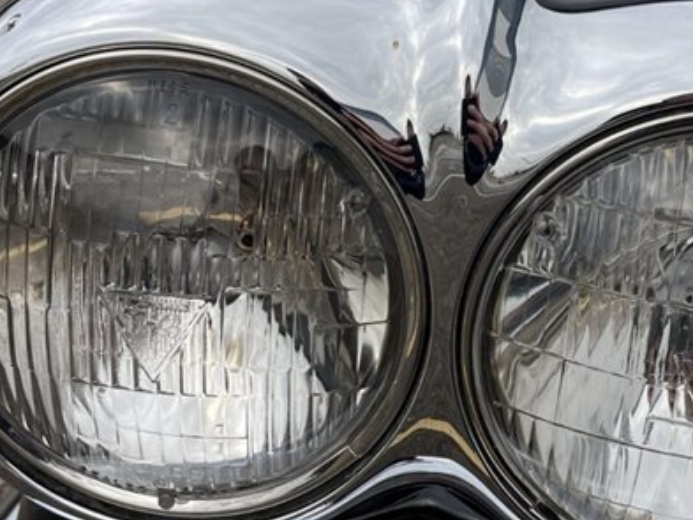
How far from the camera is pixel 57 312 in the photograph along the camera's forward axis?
0.87 metres

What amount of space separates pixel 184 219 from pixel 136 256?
0.15 ft

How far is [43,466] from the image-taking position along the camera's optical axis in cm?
91

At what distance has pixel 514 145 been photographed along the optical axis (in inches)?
30.5

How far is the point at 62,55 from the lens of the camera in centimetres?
79

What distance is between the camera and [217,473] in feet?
2.93

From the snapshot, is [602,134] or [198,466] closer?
[602,134]

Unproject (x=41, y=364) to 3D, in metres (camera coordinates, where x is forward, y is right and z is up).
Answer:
(0.89, -0.22, -0.08)

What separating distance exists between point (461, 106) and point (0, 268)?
0.36 metres

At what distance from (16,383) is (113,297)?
0.35 feet

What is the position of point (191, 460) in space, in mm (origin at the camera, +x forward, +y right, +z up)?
(894, -115, -150)

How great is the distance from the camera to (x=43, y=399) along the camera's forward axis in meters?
0.90

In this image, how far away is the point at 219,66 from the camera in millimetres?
778

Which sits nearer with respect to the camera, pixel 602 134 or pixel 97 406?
pixel 602 134

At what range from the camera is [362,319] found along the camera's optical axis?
0.85m

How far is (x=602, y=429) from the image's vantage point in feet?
2.76

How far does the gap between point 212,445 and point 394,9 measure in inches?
13.9

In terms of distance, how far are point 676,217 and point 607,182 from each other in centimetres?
5

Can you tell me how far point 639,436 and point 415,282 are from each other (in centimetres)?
20

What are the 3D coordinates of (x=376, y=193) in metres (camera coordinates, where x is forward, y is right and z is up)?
(0.80, 0.02, 0.05)
